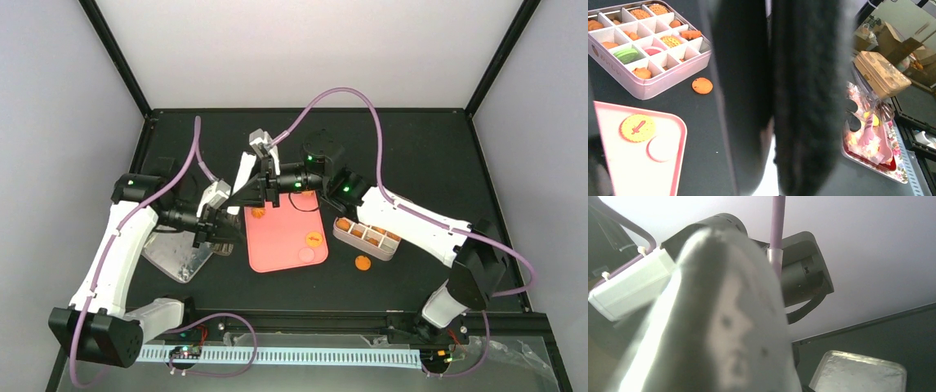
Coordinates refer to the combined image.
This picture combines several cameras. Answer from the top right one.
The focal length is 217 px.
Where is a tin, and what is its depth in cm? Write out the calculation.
Location: (658, 84)
Edge pixels: (605, 7), (683, 80)
Apparent size = √((683 − 605)² + (80 − 7)²) = 107 px
Actual size ≈ 19.8 cm
Depth = focal length × actual size / apparent size = 217 × 19.8 / 107 = 40.2 cm
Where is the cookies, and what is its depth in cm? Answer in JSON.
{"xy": [638, 14], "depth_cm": 44.5}
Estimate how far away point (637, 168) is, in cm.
31.4
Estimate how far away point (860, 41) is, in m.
2.951
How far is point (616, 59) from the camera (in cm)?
34.7
